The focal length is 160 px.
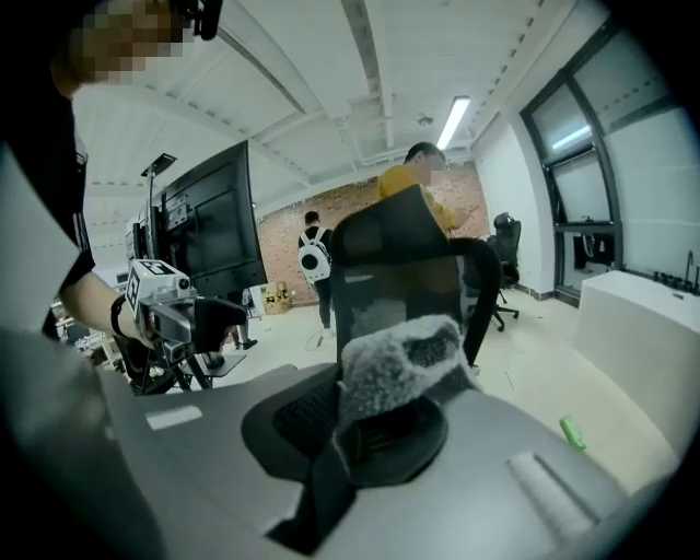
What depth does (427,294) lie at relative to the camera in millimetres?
359

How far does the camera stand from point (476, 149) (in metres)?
2.270

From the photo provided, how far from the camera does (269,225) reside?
3.779 meters

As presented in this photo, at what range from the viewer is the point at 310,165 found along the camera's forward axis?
2.831 meters

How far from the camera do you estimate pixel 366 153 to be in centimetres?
267.9

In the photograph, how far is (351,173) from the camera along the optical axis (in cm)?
303.7

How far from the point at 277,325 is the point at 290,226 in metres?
2.246

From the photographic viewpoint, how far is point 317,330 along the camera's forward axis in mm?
2560

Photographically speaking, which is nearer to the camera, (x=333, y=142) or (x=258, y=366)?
(x=258, y=366)

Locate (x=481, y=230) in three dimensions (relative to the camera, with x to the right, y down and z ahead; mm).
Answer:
(2664, -1029, 2795)

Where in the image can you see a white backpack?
[314,258]

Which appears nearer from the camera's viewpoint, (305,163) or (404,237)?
(404,237)

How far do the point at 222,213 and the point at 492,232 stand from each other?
160.65 inches

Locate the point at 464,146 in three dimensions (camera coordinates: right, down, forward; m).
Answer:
(2.233, -2.672, 2.349)

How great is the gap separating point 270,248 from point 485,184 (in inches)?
197.89

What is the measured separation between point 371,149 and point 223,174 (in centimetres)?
296.0

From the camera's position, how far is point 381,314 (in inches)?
18.27

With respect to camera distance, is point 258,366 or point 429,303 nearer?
point 429,303
